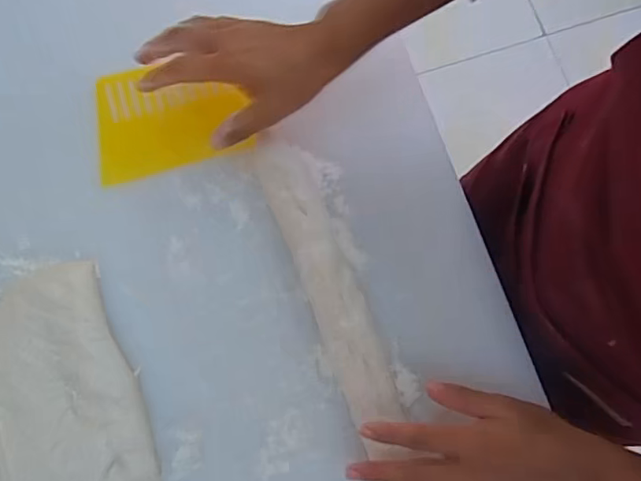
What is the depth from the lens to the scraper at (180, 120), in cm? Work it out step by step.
Edge pixels: (95, 101), (247, 101)
Physical size across the line of sight ≈ 13.8 cm
Size in the image = 247 − 95 = 152 px
Focal length ≈ 520 px
Depth = focal length × physical size ÷ size in the image = 520 × 13.8 ÷ 152 = 47.2 cm
